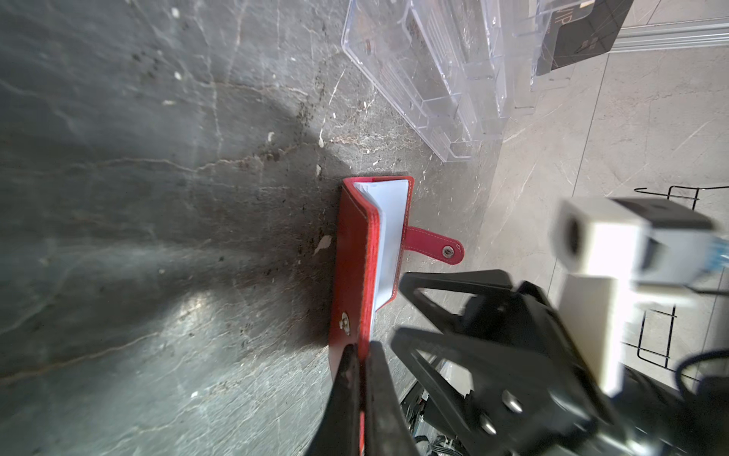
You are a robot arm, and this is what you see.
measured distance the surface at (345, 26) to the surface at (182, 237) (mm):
110
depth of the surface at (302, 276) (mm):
132
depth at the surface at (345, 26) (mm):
121
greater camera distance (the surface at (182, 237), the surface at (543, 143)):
surface at (543, 143)
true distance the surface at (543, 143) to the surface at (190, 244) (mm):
813
